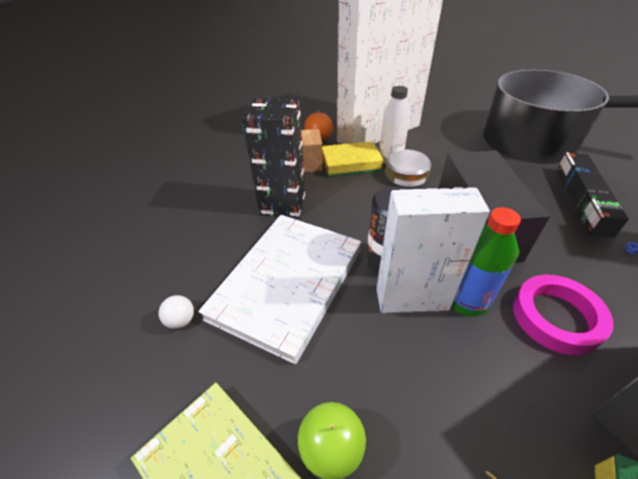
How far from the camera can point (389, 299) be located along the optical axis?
473mm

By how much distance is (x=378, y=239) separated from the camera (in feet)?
1.620

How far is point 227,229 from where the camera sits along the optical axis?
2.040ft

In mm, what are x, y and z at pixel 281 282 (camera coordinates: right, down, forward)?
(-53, 61, 509)

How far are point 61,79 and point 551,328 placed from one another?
1427 mm

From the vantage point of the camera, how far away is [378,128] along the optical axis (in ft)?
2.584

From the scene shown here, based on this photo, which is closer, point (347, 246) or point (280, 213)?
point (347, 246)

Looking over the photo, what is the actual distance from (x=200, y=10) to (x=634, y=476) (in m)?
2.059

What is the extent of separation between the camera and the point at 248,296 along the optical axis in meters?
0.493

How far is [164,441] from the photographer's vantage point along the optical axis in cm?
36.4

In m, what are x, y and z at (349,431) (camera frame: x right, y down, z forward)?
(0.028, 0.179, 0.336)

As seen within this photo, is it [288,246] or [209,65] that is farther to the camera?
[209,65]

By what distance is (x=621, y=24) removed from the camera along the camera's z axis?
1385 millimetres

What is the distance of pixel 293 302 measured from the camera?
0.484 meters

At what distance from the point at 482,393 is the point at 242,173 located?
570 mm

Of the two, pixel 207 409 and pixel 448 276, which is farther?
pixel 448 276

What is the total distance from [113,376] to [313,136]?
522 millimetres
